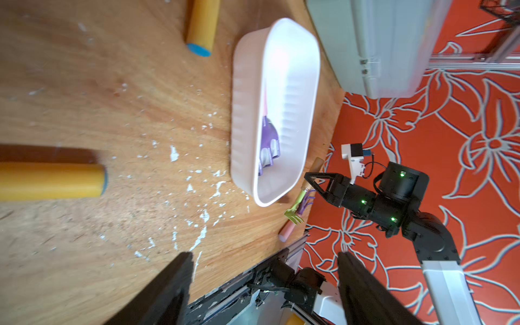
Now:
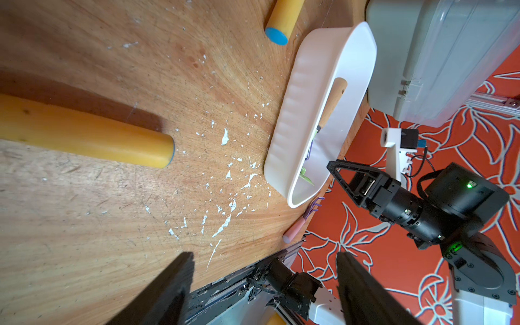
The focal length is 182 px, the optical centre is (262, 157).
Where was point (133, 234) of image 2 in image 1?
[93, 264]
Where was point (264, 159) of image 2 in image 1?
[228, 165]
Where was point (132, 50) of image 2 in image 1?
[40, 96]
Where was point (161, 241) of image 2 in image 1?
[129, 265]
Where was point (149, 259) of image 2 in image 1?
[120, 284]
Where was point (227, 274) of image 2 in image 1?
[221, 284]
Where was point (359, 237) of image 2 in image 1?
[360, 221]
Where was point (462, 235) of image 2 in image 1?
moved
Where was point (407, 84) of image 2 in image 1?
[365, 62]
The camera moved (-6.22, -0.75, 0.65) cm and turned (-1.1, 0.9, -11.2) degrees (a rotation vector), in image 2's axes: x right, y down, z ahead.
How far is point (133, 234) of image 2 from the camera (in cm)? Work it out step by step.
Match in image 1: (93, 264)
Lens distortion: small, but non-square pixels can throw off triangulation
Depth by eye ~ 16.8 cm
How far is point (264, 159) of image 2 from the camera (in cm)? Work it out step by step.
Match in image 1: (228, 165)
Lens distortion: small
Corrected for the turn = (228, 165) rotated by (1.1, -0.9, 11.2) degrees = (224, 154)
Parallax in x = 224 - 264 = -40 px
Pixels from centre = 224 - 262 = -38 px
Depth = (focal length * move right - pixels from centre * move ahead) / parallax = (182 * (-6.22) - (-38) * 0.65) / (-40) = (-1132.04 - (-24.7)) / (-40) = -1107.34 / (-40) = 27.7 cm
